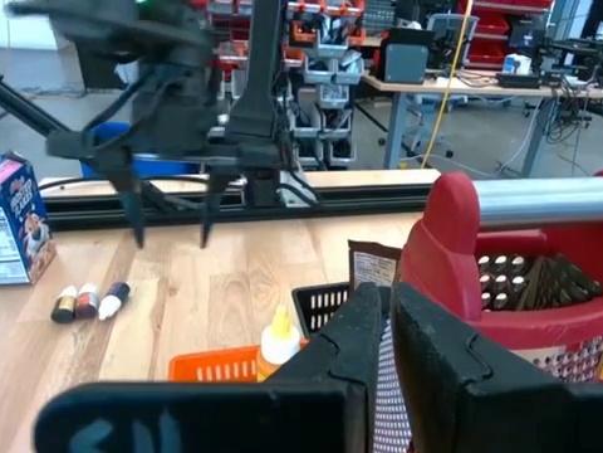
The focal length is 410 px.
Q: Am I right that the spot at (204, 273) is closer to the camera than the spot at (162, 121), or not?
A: no
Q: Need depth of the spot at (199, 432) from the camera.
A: 0.037 m
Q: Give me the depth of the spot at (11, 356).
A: 0.397 m
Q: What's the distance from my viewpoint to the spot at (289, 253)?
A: 0.561 m
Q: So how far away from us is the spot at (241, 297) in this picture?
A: 0.477 m
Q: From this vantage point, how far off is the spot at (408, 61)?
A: 2.045 m
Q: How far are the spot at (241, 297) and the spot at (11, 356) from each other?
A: 0.215 m
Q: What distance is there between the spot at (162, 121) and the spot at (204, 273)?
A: 0.220 m
